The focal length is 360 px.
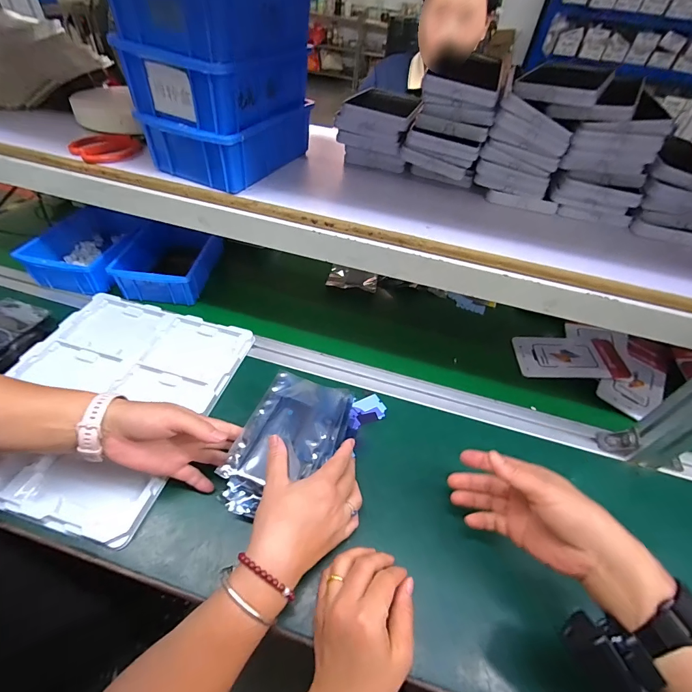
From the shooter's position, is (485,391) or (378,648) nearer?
(378,648)

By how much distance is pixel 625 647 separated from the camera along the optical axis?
0.861ft

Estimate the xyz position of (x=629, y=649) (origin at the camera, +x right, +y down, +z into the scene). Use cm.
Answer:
(20.4, 21.9, 26.1)

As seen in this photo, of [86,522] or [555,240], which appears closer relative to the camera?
[86,522]

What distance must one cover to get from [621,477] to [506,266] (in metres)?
0.334

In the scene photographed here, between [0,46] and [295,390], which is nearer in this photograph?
[295,390]

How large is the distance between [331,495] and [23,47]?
770mm

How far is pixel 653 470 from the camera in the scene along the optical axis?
48.4 centimetres

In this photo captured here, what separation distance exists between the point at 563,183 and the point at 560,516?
0.377m

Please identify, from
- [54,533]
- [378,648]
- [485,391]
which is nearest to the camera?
[378,648]

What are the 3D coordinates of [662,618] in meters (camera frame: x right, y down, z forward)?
(0.235, 0.203, 0.269)

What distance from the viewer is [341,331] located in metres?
0.707

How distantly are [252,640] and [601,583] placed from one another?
290 millimetres

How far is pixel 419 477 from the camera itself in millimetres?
448

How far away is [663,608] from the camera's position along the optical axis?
271 mm

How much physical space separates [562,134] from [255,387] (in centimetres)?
48.0

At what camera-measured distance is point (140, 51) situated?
34.8 cm

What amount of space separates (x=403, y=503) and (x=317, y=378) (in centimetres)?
20.5

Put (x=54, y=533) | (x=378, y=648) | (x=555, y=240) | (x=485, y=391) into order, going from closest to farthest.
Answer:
(x=378, y=648) < (x=54, y=533) < (x=555, y=240) < (x=485, y=391)

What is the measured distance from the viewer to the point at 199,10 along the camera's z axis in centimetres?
30.8

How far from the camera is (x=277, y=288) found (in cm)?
69.5

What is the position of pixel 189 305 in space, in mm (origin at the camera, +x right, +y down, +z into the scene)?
(-265, -68, 615)

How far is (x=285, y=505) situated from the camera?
0.331 metres
